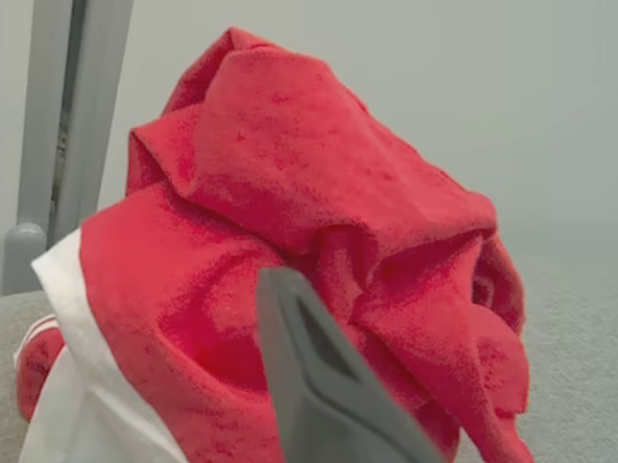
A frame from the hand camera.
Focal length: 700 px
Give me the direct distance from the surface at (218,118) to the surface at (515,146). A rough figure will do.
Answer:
It's about 727 millimetres.
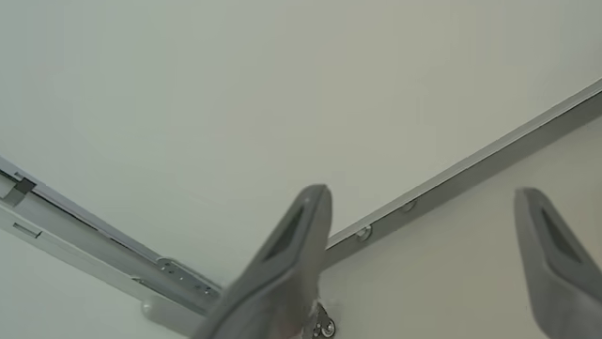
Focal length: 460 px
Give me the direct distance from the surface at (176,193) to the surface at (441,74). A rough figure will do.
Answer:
It's about 482 millimetres.
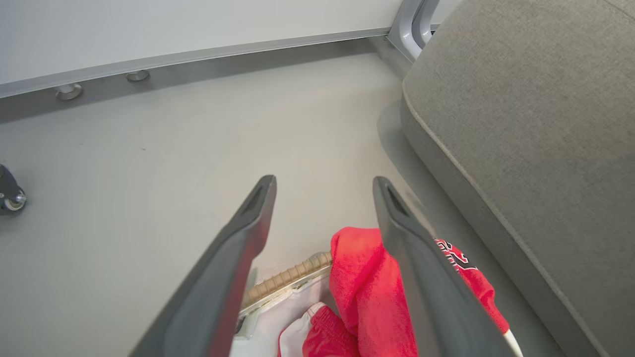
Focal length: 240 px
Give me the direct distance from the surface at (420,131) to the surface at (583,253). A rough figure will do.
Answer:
It's about 235 millimetres.
